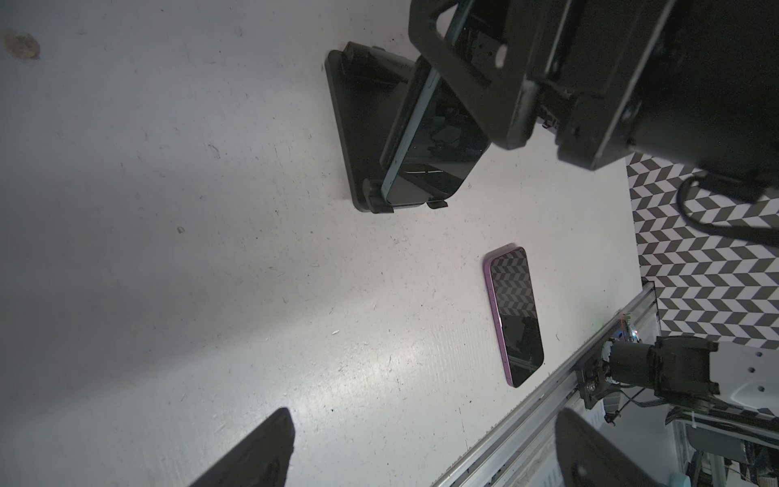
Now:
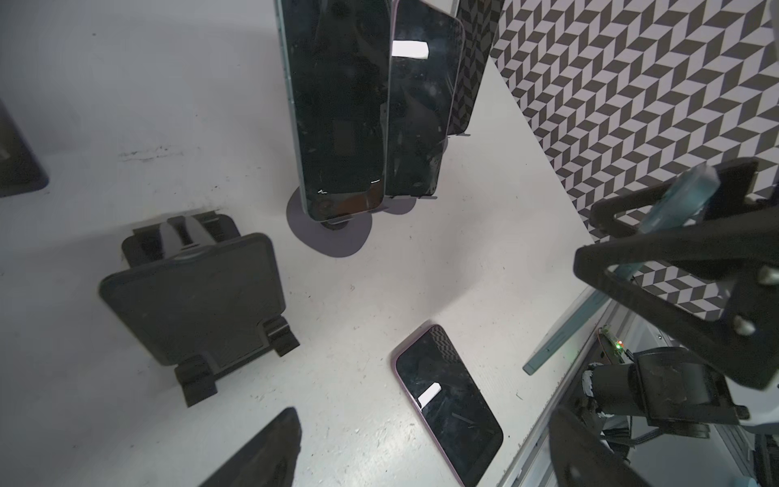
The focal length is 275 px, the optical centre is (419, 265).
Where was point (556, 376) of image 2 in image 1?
[584, 336]
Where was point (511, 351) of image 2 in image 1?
[561, 299]
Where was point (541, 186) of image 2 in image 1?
[614, 175]
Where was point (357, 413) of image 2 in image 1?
[454, 289]
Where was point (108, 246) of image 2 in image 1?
[314, 49]
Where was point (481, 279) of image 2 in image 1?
[555, 230]
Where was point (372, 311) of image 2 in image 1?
[479, 214]
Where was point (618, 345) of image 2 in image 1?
[634, 333]
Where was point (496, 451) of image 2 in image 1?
[536, 368]
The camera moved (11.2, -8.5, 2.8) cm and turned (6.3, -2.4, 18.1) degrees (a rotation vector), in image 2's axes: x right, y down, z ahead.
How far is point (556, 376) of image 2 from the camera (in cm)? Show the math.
Match in image 1: (584, 336)
Lens distortion: small, but non-square pixels can throw off triangulation
Depth by eye ≈ 38.6 cm
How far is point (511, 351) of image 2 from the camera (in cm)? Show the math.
Match in image 1: (561, 299)
Lens distortion: small
With the camera's turn undone = (561, 299) rotated by (-6.3, 2.4, -18.1) degrees = (586, 281)
Parallax in x = 586 − 511 = 75 px
Pixels from centre = 586 − 419 = 167 px
Depth = (focal length × move right − pixels from centre × move ahead) ÷ parallax = (275 × 11.2 − 167 × 2.8) ÷ 75 = (3080 − 467.6) ÷ 75 = 2612.4 ÷ 75 = 34.8 cm
